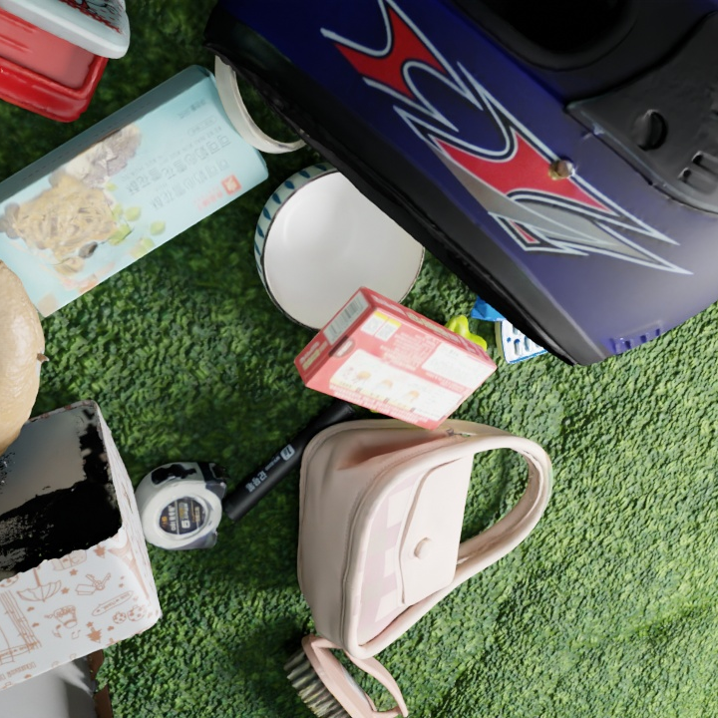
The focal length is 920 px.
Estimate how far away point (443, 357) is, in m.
0.717
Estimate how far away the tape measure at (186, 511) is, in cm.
70.3
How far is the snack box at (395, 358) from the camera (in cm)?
66.4
